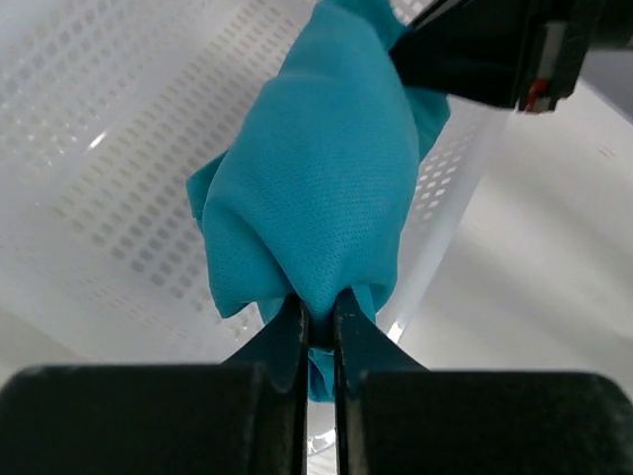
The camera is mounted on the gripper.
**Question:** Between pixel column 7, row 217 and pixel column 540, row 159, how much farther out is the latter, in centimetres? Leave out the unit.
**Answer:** 16.7

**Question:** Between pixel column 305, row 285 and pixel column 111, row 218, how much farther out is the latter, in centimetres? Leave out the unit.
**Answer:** 19.4

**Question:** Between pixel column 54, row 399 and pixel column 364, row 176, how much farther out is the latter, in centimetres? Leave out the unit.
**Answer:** 9.2

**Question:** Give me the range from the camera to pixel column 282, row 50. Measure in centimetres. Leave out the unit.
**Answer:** 39.0

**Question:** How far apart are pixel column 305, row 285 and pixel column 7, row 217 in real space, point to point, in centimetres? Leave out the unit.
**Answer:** 26.4

